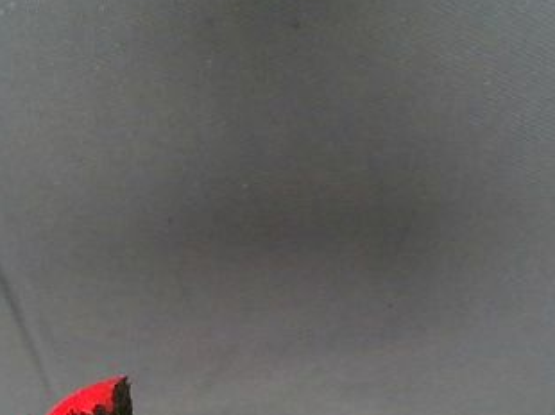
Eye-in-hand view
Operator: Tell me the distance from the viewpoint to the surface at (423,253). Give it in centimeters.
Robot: Approx. 20.9 centimeters.
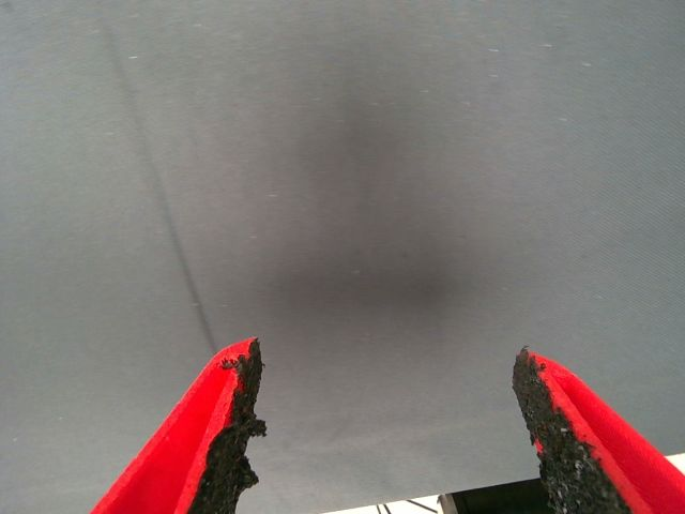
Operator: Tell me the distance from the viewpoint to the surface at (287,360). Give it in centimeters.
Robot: Approx. 20.9 centimeters.
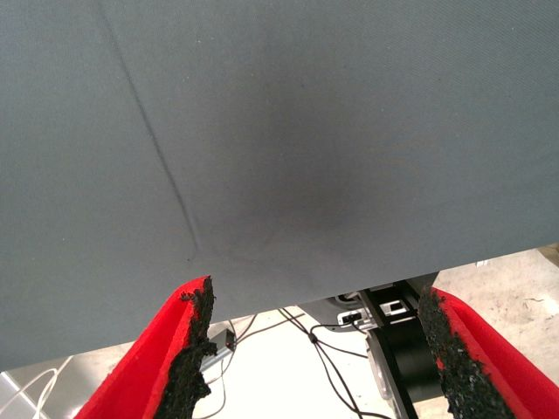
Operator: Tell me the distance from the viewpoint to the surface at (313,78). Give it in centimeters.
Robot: Approx. 20.4 centimeters.
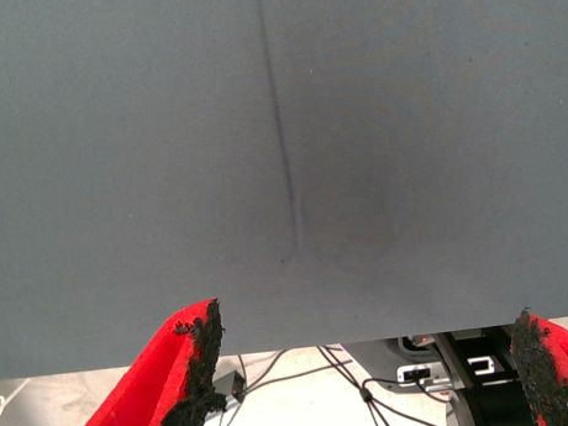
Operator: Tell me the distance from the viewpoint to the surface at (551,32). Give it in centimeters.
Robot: Approx. 21.9 centimeters.
